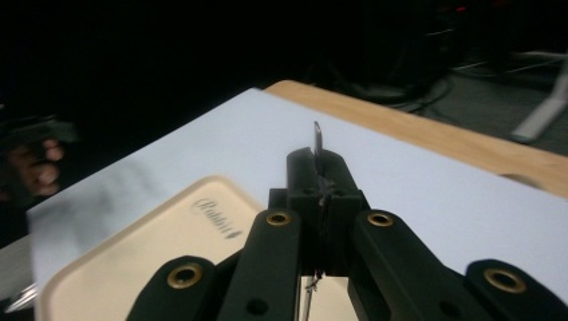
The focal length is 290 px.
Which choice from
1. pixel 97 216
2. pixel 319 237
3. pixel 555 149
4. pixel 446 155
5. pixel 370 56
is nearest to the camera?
pixel 319 237

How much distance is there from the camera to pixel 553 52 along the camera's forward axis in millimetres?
1596

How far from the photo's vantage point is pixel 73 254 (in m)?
0.404

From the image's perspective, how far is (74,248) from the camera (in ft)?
1.351

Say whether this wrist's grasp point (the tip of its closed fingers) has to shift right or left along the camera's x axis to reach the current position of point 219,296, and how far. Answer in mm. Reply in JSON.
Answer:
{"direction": "left", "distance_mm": 21}

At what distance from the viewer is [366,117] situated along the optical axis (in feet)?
1.779

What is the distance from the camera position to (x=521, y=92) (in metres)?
1.493

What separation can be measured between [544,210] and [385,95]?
4.697ft

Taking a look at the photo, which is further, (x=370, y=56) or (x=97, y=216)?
(x=370, y=56)

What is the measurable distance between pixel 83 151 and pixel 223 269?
67.5 centimetres

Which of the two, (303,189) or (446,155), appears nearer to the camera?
(303,189)

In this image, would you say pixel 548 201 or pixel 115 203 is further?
pixel 115 203

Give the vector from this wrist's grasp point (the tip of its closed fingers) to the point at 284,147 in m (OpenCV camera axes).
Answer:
(-0.007, -0.027, 0.382)

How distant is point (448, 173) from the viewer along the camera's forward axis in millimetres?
374

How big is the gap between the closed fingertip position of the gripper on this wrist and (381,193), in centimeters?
28.7

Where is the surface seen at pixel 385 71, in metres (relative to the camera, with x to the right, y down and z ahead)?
(0.537, -0.469, 1.536)

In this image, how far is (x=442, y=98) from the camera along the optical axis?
161.4 cm

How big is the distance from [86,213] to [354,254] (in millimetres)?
522

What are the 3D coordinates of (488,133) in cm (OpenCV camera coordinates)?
(93.2, -12.3, 131.5)

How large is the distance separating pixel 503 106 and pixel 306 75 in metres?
1.005

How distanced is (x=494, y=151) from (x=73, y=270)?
592 mm

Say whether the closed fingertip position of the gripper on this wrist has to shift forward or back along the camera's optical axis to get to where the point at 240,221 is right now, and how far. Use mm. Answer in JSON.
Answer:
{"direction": "forward", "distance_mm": 270}

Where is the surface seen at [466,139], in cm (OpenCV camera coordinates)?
(27.9, -3.1, 44.1)

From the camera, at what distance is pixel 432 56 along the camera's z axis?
165.8cm

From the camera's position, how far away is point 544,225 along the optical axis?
0.293 meters

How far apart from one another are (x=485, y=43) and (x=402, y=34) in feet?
2.497

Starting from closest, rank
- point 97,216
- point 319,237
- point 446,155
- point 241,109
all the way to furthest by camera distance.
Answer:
point 319,237, point 446,155, point 97,216, point 241,109
